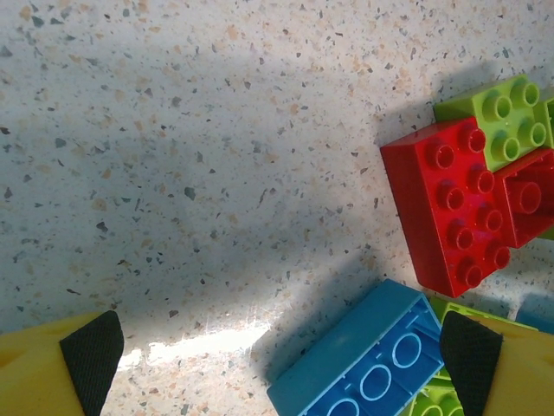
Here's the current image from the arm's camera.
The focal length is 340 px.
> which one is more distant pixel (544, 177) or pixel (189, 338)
pixel (544, 177)
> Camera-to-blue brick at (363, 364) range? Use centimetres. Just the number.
11.8
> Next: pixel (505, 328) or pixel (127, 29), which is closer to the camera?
pixel (505, 328)
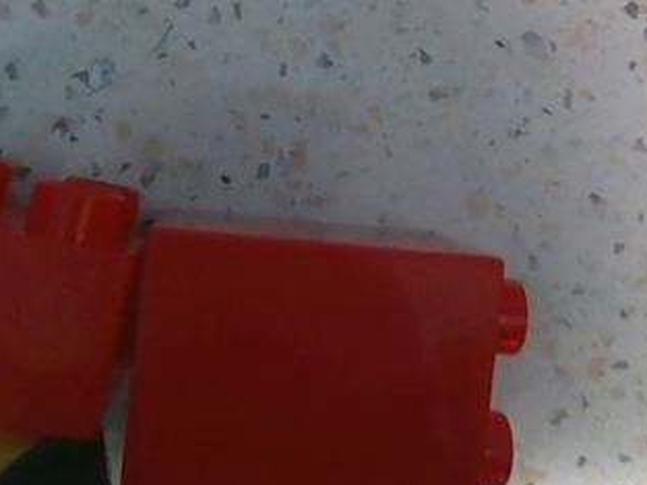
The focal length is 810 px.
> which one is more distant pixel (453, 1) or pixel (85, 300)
pixel (453, 1)
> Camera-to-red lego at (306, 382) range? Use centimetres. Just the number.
8.6
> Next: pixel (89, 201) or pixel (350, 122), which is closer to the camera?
pixel (89, 201)
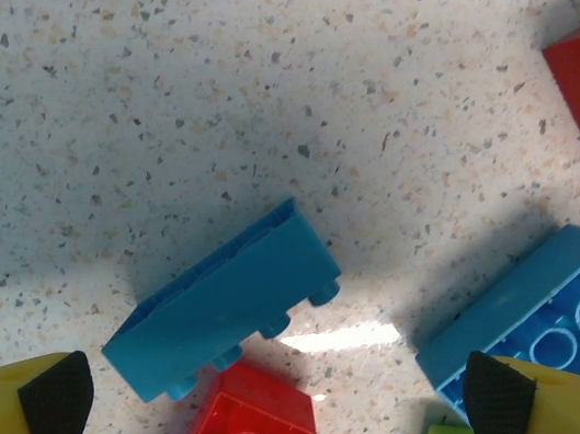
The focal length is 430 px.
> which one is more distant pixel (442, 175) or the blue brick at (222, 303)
pixel (442, 175)
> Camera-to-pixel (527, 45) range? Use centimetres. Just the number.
12.8
